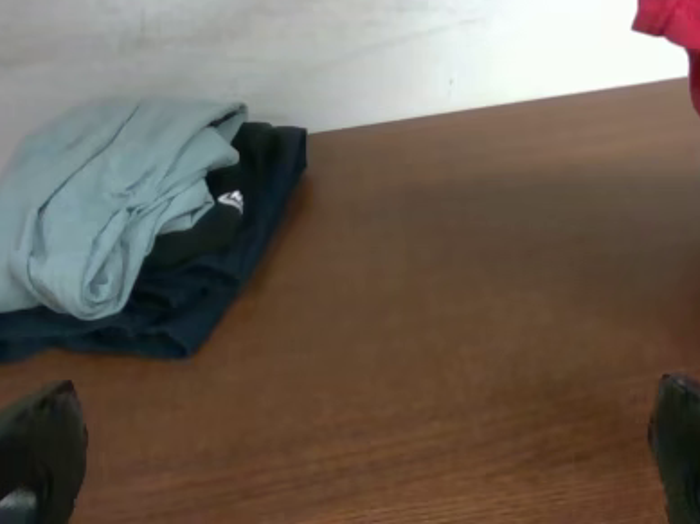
To centre the navy garment at pixel 184,296 in the next shot, should the wrist yaw right or left?
=> left
Suppose the grey garment at pixel 101,188 gets nudged to the right in the picture; would it end up more centred?
=> yes
Suppose a robot must pull the navy garment at pixel 184,296, not push it, so it ends up further off-centre in the image. Which side of the navy garment at pixel 184,296 should the gripper hold, right or left?
=> left
